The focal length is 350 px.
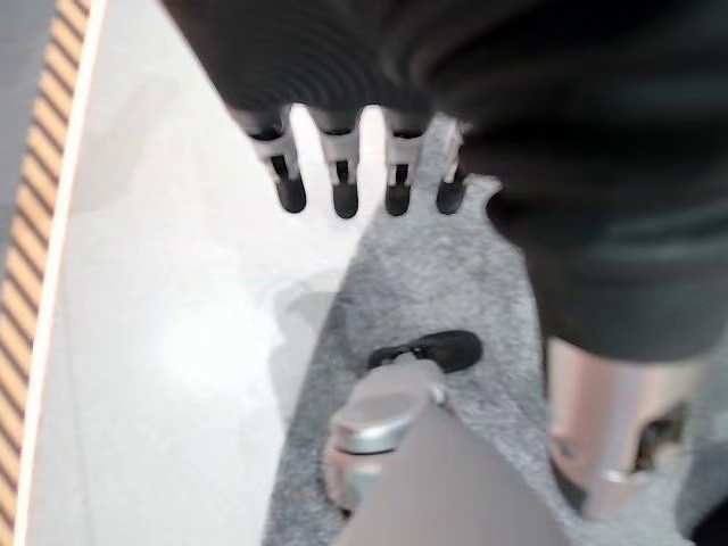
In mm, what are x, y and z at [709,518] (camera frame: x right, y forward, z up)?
(558, 574, -374)

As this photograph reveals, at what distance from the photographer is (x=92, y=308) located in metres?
0.63

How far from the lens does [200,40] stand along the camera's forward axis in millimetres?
60

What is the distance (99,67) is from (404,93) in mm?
869

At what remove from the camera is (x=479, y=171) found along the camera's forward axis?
0.06 m

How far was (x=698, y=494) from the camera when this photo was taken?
1.911 feet

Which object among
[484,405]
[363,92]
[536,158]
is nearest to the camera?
[536,158]

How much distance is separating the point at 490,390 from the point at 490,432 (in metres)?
0.07

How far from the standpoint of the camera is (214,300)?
62.2 cm

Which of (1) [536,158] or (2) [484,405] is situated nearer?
(1) [536,158]

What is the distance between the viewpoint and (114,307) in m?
0.63

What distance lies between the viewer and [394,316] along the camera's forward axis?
2.027 ft

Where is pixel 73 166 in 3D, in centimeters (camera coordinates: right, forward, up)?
(-55.1, 64.5, 23.3)

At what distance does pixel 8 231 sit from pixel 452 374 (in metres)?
0.85

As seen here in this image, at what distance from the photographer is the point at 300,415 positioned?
60.8 centimetres

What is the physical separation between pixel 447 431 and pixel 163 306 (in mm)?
579

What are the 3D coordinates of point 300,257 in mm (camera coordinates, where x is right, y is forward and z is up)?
(-128, 625, 63)

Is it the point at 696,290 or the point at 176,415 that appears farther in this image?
the point at 176,415

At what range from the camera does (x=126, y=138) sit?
2.110ft

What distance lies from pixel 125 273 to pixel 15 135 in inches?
13.46

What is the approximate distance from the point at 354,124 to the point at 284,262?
544 mm

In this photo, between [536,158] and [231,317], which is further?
[231,317]

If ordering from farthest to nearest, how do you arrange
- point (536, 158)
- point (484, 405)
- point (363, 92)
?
1. point (484, 405)
2. point (363, 92)
3. point (536, 158)
